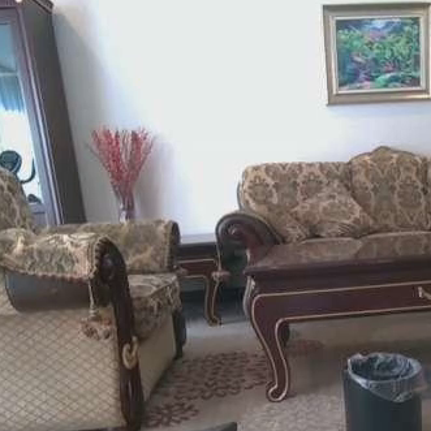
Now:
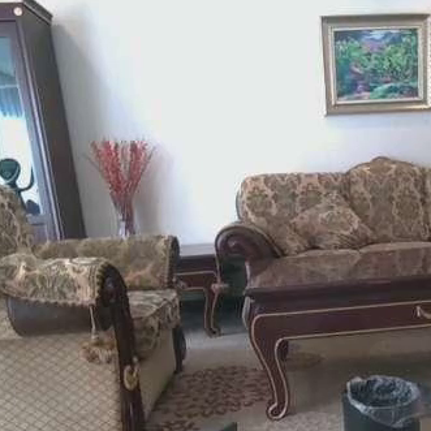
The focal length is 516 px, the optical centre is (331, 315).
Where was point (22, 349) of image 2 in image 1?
[21, 326]
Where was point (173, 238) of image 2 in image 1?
[174, 223]
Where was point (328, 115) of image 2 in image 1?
[330, 104]
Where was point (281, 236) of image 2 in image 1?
[282, 224]
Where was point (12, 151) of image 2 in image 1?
[13, 142]
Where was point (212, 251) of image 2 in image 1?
[213, 239]
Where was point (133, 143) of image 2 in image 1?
[134, 133]
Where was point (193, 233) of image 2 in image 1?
[194, 224]
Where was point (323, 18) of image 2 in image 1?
[325, 7]
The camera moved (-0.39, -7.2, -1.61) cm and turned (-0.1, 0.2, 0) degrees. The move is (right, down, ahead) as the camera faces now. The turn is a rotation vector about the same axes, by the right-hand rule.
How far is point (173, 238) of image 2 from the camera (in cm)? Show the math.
Match in image 1: (174, 223)
Lens distortion: small
With the camera's turn undone = (174, 223) rotated by (0.1, -0.2, 0) degrees = (172, 222)
Parallax in y = 222 - 238 = -16 px
Pixels from centre = 222 - 315 = -93 px
Depth = (focal length · move down - pixels from centre · move ahead) / parallax = (516 · (-7.2) - (-93) · (-1.61)) / (-16) = (-3715.2 - 149.73) / (-16) = -3864.93 / (-16) = 241.6 cm
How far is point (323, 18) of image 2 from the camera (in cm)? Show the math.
Match in image 1: (325, 7)
Lens distortion: small
With the camera's turn undone = (325, 7) rotated by (0.1, -0.2, 0) degrees = (323, 6)
Parallax in y = 6 - 18 = -12 px
Pixels from centre = 6 - 315 = -309 px
Depth = (focal length · move down - pixels from centre · move ahead) / parallax = (516 · (-7.2) - (-309) · (-1.61)) / (-12) = (-3715.2 - 497.49) / (-12) = -4212.69 / (-12) = 351.1 cm
